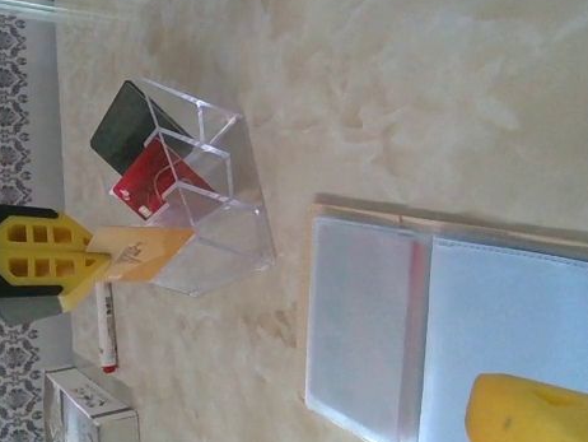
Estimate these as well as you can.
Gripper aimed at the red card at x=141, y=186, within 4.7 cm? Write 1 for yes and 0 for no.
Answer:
0
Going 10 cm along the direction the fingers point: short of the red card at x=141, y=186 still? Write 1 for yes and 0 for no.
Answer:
1
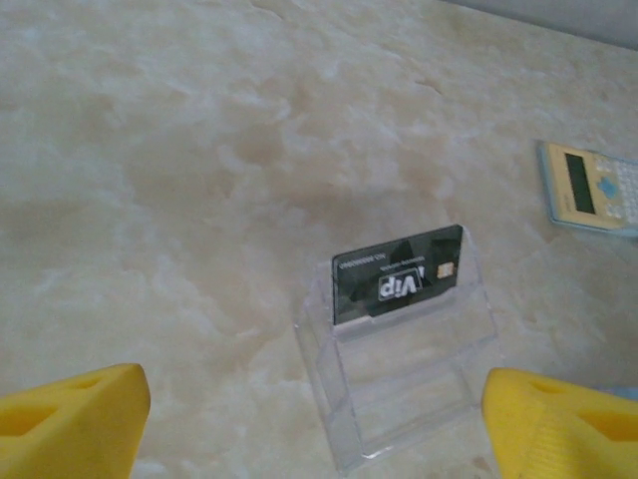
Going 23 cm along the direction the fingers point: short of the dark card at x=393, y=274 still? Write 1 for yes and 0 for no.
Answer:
0
